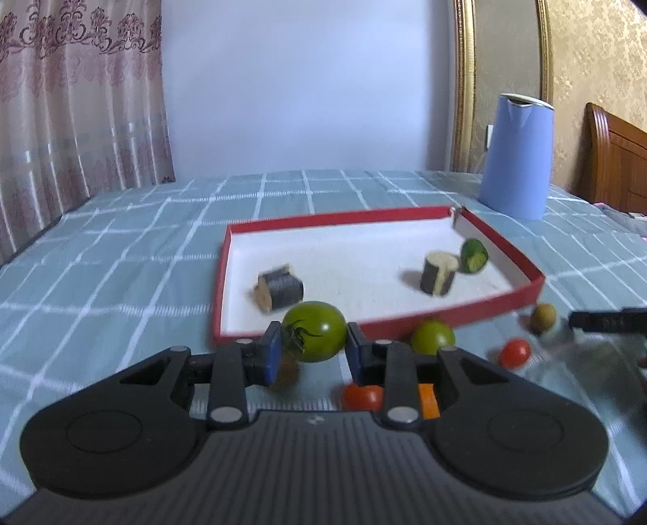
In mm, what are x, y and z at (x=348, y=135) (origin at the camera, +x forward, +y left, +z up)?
(1091, -124, 461)

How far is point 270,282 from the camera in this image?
0.244 meters

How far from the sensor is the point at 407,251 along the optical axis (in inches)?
13.76

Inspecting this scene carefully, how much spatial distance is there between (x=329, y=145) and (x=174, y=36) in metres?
0.866

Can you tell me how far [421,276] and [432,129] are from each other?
3.120 ft

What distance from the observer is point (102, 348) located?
0.681ft

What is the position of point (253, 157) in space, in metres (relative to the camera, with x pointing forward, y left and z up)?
(1.186, 0.259, 0.407)

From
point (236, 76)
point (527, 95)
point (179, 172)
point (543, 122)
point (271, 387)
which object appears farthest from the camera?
point (179, 172)

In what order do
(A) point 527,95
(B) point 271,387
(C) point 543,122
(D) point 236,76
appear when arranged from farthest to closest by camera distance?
(D) point 236,76 → (A) point 527,95 → (C) point 543,122 → (B) point 271,387

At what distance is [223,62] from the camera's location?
99.6cm

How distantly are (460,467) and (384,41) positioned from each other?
120.3cm

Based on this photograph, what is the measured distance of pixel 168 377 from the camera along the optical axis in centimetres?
7.2

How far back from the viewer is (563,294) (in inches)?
10.43

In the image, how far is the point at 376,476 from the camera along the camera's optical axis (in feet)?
0.139

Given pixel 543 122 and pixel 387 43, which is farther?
pixel 387 43

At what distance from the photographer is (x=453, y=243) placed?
14.44 inches

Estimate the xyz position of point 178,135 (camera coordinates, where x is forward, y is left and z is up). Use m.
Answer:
(1.177, 0.618, 0.541)

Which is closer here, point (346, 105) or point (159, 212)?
point (159, 212)

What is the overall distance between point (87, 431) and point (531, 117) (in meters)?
0.613

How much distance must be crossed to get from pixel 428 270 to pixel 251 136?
3.514ft

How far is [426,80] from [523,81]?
15.17 inches

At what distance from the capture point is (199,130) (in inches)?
45.43

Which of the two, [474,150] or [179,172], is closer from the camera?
[474,150]
